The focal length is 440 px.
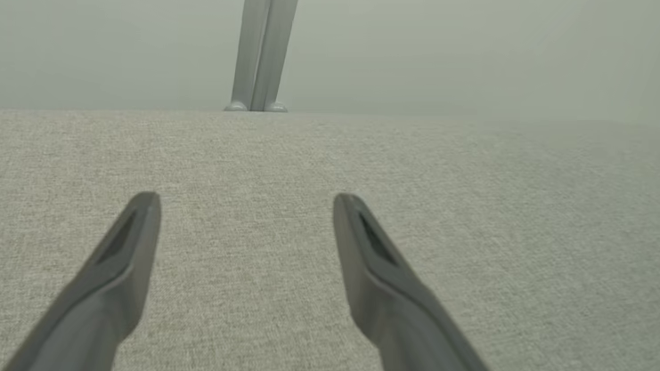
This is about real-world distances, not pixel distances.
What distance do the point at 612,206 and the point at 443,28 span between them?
0.462 meters

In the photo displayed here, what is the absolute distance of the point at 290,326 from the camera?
0.185 meters

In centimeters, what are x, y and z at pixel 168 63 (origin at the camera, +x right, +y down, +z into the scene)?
(-22.5, -17.4, 58.4)

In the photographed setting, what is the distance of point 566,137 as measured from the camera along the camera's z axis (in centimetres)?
48.4

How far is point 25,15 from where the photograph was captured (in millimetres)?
472

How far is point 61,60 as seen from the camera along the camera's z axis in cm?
51.9

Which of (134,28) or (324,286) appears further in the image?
(134,28)

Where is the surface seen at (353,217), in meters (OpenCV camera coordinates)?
(0.005, 0.007, 0.099)

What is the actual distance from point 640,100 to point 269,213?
105.3 cm

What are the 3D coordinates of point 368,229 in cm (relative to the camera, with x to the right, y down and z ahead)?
(0.8, 0.9, 9.7)

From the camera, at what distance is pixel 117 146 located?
10.38 inches

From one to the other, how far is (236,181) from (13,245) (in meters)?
0.126

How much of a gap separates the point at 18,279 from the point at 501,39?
806 mm

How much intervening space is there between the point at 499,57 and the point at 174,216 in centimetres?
73.8

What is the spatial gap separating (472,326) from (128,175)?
0.638 feet

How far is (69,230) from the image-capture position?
0.190 m

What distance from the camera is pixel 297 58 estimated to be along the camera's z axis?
66.5 cm

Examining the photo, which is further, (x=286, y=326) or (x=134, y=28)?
(x=134, y=28)

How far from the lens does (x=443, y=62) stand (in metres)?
0.775

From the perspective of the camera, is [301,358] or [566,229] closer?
[301,358]

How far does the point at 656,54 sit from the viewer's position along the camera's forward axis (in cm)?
96.7

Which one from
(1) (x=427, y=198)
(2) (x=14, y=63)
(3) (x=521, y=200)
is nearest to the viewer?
(1) (x=427, y=198)

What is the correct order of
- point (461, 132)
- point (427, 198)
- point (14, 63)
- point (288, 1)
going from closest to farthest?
point (427, 198), point (461, 132), point (14, 63), point (288, 1)
